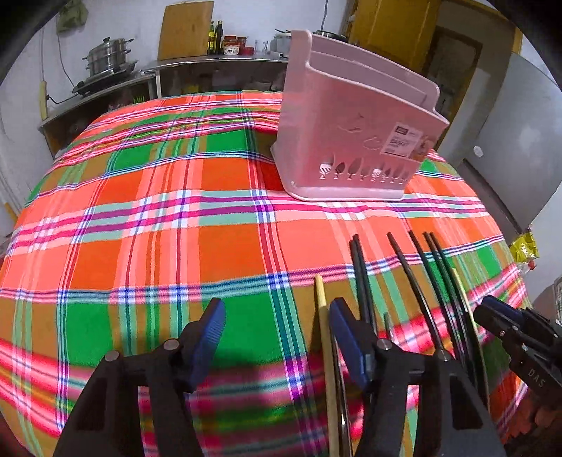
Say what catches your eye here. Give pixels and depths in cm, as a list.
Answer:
- plaid counter (141,218): 14.5 cm

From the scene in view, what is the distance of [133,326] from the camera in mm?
103

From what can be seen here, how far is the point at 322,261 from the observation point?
5.92 inches

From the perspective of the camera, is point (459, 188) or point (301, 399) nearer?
point (301, 399)

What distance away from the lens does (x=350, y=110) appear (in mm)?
121

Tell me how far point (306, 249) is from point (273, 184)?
74 millimetres

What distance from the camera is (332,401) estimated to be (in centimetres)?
9.5

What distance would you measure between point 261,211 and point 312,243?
47mm

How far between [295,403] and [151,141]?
289 mm

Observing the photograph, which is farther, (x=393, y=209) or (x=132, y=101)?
(x=132, y=101)

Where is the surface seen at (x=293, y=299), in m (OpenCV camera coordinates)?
(0.009, 0.033, 0.131)

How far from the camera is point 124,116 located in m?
0.28

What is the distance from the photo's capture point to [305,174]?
0.17m

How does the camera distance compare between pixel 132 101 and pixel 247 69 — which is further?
pixel 247 69

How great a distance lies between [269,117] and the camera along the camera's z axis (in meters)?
0.26

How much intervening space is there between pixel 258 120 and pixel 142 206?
0.18 metres

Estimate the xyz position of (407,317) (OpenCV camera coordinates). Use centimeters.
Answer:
(9.6, 5.3, 13.3)

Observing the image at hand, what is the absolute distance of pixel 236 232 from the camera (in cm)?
15.2
